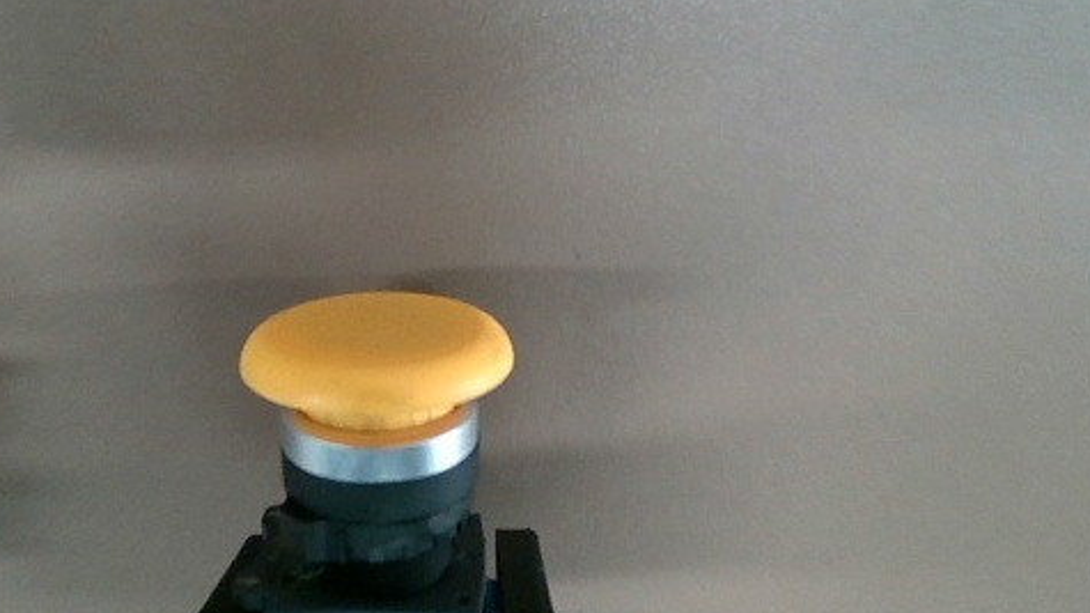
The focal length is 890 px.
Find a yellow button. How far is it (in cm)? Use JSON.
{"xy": [361, 359], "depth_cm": 12.6}
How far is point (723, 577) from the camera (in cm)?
18.2
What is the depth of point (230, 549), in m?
0.175
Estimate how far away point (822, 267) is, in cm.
16.3
